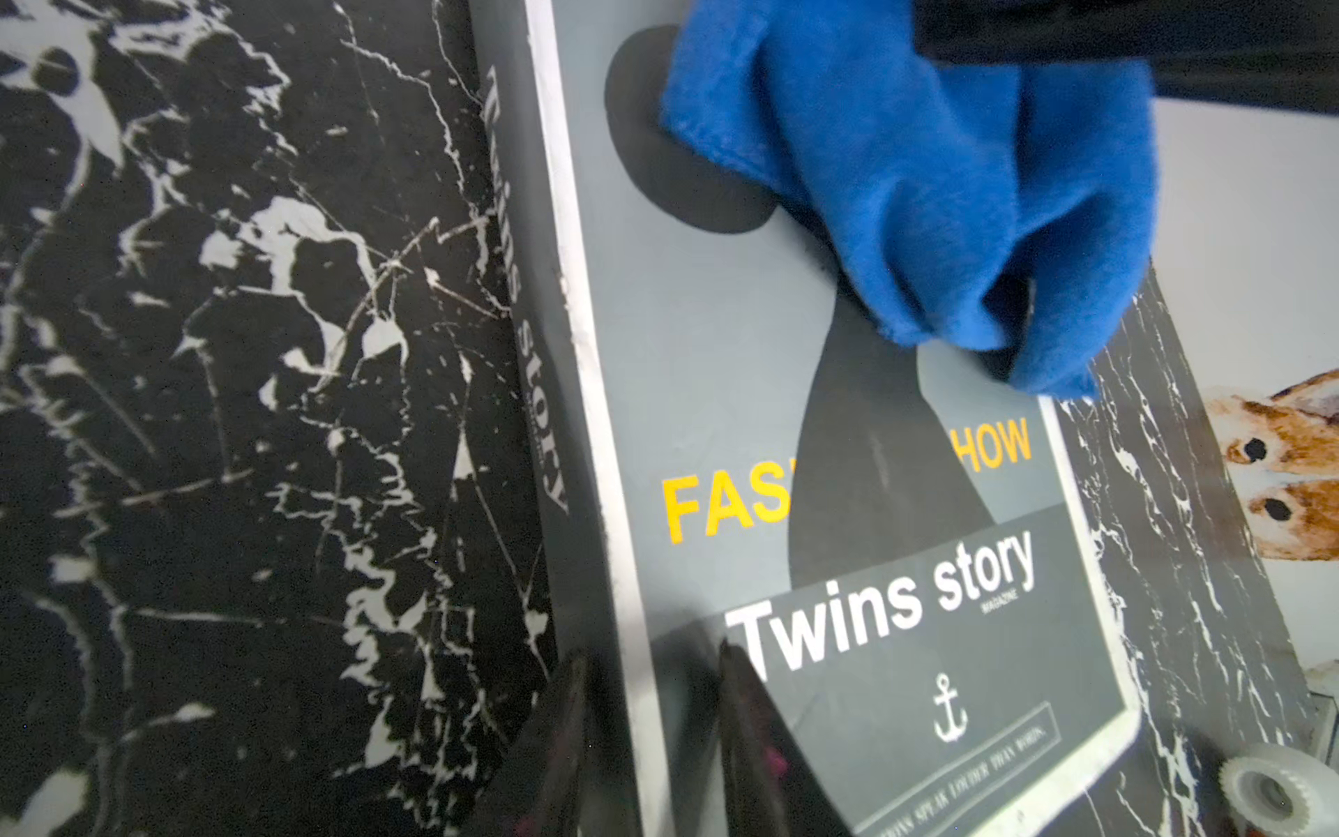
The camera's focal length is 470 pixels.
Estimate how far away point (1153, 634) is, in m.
0.246
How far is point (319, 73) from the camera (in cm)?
10.8
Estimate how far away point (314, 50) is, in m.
0.108
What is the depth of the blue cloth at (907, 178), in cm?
11.5
